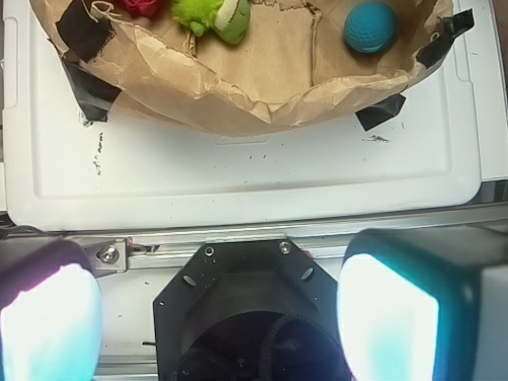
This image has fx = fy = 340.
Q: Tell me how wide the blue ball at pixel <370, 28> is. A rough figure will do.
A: around 4 cm
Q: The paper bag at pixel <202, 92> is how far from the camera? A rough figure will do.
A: around 16 cm
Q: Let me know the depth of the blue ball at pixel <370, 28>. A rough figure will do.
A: around 25 cm
